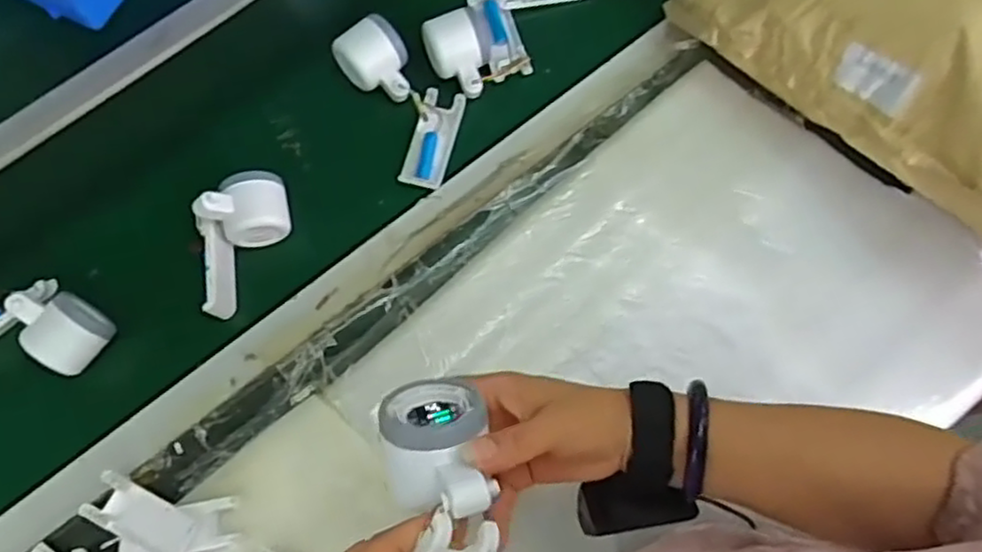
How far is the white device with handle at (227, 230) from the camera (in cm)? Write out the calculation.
Endpoints: (232, 175), (232, 317)
True size ≈ 13.0 cm
Apparent size = 317 - 175 = 142 px
Focal length ≈ 700 px
Depth = focal length * true size / apparent size = 700 * 13.0 / 142 = 64.1 cm
